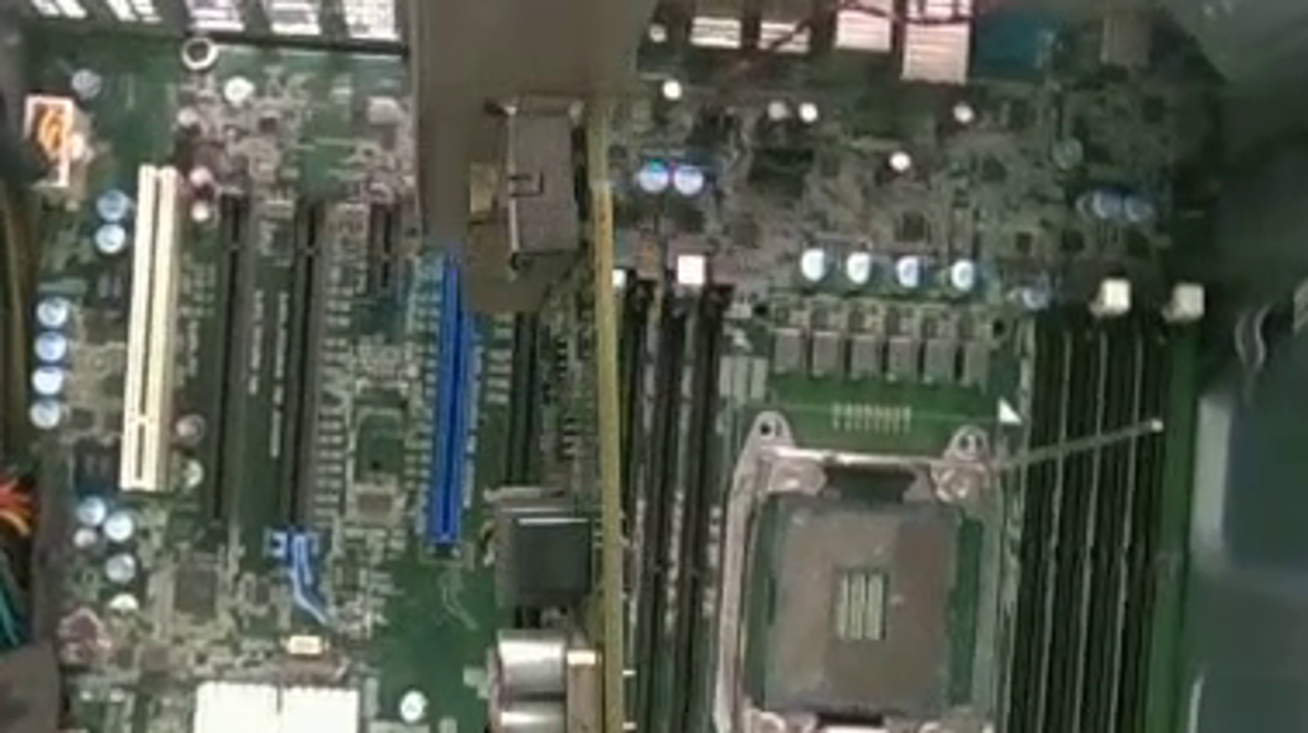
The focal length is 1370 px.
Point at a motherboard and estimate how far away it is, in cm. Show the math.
Pixel: (908, 309)
Endpoints: (63, 514), (1177, 540)
Size in pixels = √((1177 - 63)² + (540 - 514)²) = 1114 px
True size ≈ 30.6 cm
Distance from the camera = focal length · true size / size in pixels = 1370 · 30.6 / 1114 = 37.6 cm
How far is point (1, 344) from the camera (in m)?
0.369
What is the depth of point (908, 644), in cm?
37.5
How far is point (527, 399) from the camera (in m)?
0.374
